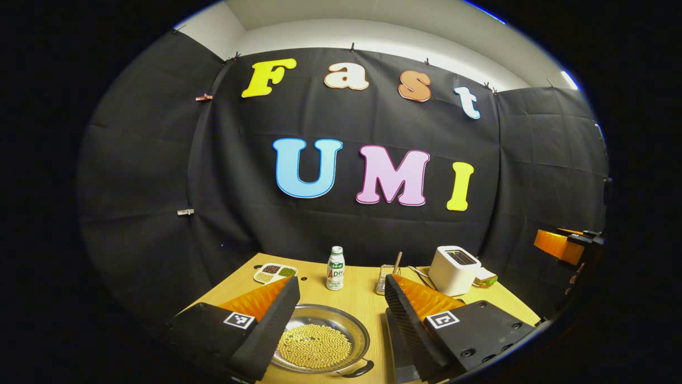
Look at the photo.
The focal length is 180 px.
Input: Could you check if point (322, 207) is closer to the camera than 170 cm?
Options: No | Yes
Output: Yes
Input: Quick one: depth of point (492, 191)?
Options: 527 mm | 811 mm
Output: 811 mm
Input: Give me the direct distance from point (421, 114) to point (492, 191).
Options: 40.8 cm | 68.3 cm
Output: 68.3 cm
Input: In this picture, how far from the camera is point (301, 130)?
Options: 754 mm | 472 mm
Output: 754 mm
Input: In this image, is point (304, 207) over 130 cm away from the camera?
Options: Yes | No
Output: No
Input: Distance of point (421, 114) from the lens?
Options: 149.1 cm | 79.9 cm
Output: 79.9 cm
